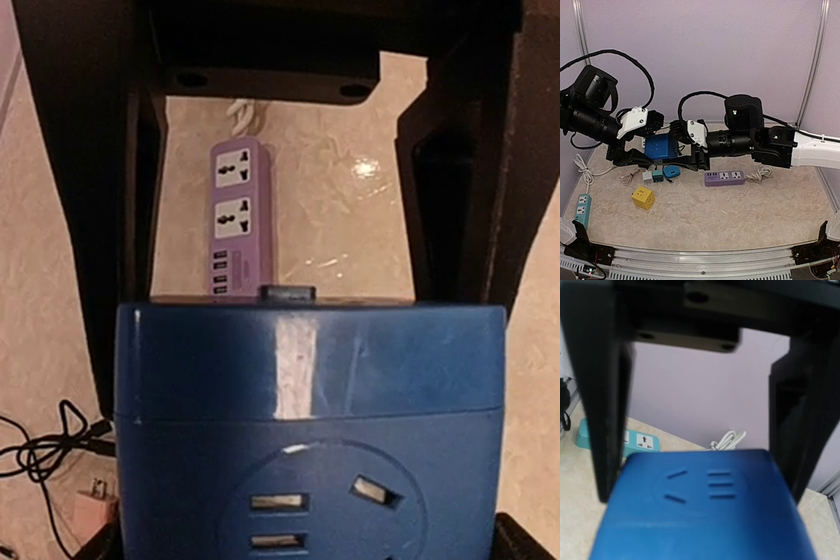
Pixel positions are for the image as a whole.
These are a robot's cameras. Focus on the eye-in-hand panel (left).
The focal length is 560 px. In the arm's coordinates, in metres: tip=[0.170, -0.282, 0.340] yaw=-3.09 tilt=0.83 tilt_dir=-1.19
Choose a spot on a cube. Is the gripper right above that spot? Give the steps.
Cube: at (304, 476)
Going straight down, the gripper lands at: (306, 546)
Offset right in the picture ≈ 0.010 m
Offset up in the picture ≈ 0.016 m
Picture right, in the arm's axes = (cos(yaw), sin(yaw)) = (cos(-3.09), sin(-3.09)) = (-0.999, -0.052)
Picture up, in the arm's axes = (-sin(yaw), cos(yaw)) = (0.052, -0.999)
Move = offset right × picture right + offset up × picture up = 0.010 × (-0.999, -0.052) + 0.016 × (0.052, -0.999) = (-0.009, -0.017) m
New position = tip + move = (0.170, -0.282) + (-0.009, -0.017) = (0.161, -0.299) m
Length of the move = √((-0.009)² + (-0.017)²) = 0.019 m
Lined up (within 0.02 m)? 0.019 < 0.02, so yes
